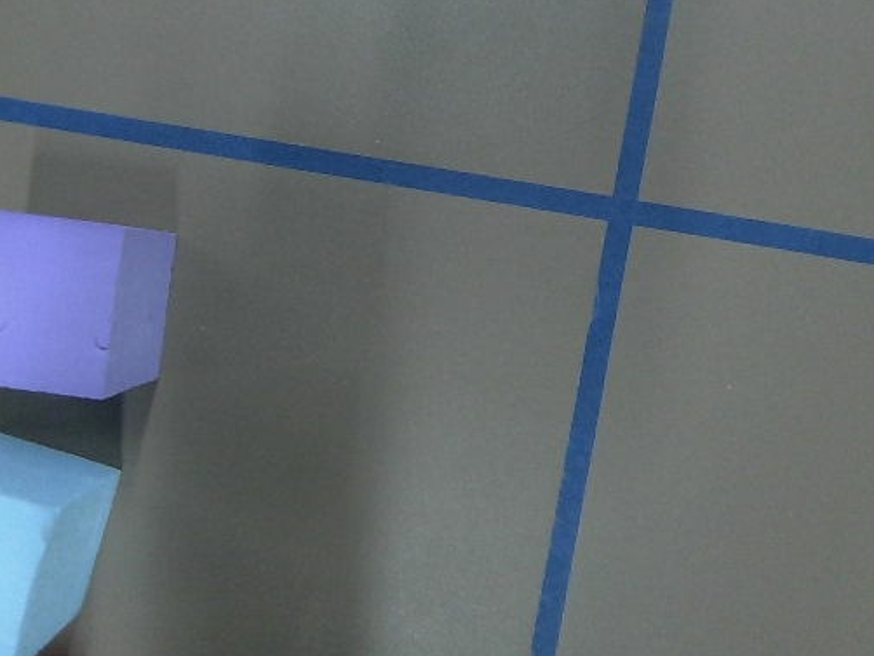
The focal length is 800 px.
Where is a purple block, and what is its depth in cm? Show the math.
Position in the image: (54, 301)
Edges: (42, 390), (65, 219)
Span in pixels = sqrt((65 - 42)**2 + (390 - 219)**2) = 173 px
Real span ~ 5.9 cm
Depth = focal length * real span / span in pixels = 800 * 5.9 / 173 = 27.3 cm
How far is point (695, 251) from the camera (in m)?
0.32
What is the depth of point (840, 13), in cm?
32.1
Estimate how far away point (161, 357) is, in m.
0.33
